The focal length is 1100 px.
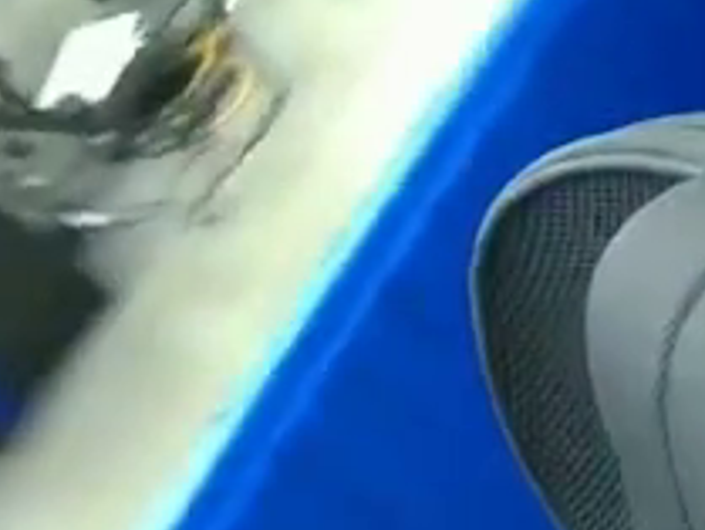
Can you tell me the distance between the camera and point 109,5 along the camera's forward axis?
353.1 cm

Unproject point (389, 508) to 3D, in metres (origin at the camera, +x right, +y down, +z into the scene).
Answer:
(0.012, 0.078, 0.356)

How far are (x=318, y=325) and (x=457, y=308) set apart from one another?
0.046 metres

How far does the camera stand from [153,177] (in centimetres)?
305.2

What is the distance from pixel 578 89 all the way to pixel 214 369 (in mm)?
2043

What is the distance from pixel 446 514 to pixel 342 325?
7.5 cm

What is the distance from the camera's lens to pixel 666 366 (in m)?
0.110

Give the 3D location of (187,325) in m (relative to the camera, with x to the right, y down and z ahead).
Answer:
(-0.344, 0.139, 2.543)

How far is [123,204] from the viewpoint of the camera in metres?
3.062

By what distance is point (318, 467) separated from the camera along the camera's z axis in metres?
0.343

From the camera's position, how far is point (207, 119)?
10.012 ft

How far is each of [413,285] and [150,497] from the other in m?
2.007

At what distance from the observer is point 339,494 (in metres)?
0.347

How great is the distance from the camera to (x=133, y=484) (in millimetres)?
2332

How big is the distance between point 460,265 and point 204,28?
2.951 m

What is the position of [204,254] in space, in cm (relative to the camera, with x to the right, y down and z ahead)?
(-32.0, -1.6, 267.0)

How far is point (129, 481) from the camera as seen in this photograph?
2.348 m
